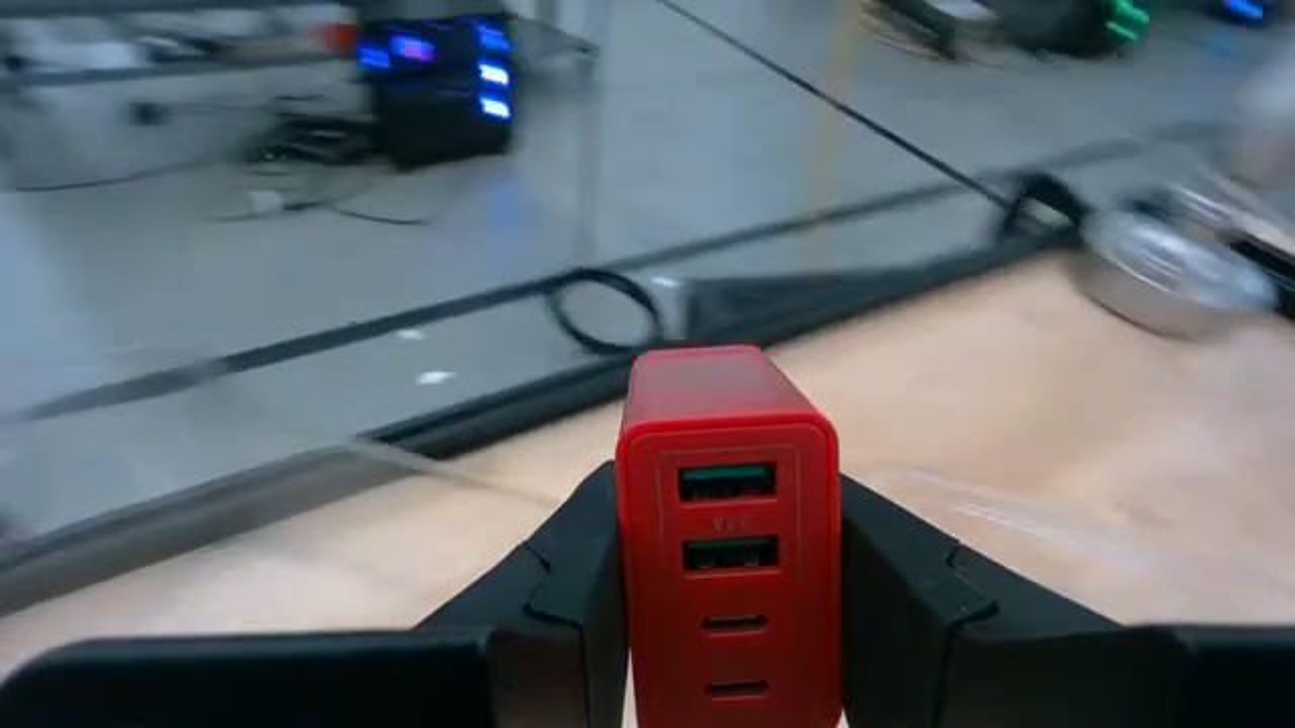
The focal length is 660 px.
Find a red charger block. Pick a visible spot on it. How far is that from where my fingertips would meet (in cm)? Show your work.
Where the fingertips would meet: at (713, 485), depth ≈ 11.0 cm
Red charger block: at (725, 447), depth ≈ 8.0 cm
Forward = object depth - fingertip depth = 8.0 - 11.0 = -3.0 cm
Right of the fingertips ≈ -0.1 cm
Down from the fingertips ≈ -1.0 cm
Total distance = √(forward² + right² + down²) = √((-3.0)² + (-0.1)² + (-1.0)²) = 3.2 cm
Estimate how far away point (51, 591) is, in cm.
26.6
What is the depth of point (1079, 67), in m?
3.771
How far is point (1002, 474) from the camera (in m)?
0.370
